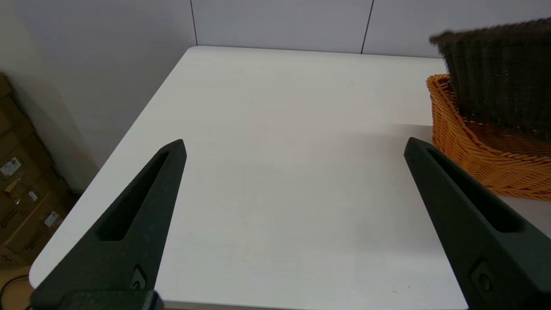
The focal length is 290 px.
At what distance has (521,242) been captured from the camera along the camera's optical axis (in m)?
0.07

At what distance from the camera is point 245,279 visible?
0.28 meters

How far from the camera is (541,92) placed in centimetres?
29.3

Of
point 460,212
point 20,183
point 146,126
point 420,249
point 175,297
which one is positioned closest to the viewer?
point 460,212

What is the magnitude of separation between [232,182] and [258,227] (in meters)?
0.08

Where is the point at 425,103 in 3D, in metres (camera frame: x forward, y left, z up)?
(0.549, -0.284, 0.098)

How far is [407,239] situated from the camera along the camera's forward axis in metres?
0.32

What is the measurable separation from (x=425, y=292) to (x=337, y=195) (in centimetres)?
13.9

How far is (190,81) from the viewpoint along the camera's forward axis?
0.56 m

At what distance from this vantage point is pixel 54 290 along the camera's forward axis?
0.202 feet

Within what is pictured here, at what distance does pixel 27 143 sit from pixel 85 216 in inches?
33.59

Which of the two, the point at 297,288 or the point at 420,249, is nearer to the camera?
the point at 297,288

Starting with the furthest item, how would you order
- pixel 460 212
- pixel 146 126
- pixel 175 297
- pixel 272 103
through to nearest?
1. pixel 272 103
2. pixel 146 126
3. pixel 175 297
4. pixel 460 212

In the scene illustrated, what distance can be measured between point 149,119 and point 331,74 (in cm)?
36.9

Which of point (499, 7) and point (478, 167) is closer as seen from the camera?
point (478, 167)

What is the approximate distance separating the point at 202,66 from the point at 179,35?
5.23 inches

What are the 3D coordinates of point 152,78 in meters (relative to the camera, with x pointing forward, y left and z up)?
(0.763, 0.320, 0.199)

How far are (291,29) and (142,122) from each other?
0.40 m

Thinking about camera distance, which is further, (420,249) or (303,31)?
(303,31)

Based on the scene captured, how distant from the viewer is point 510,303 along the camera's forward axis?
0.07 m

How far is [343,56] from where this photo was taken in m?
0.69

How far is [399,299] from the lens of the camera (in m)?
0.27

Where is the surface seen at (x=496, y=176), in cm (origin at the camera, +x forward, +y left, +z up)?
(33.3, -25.8, -2.5)
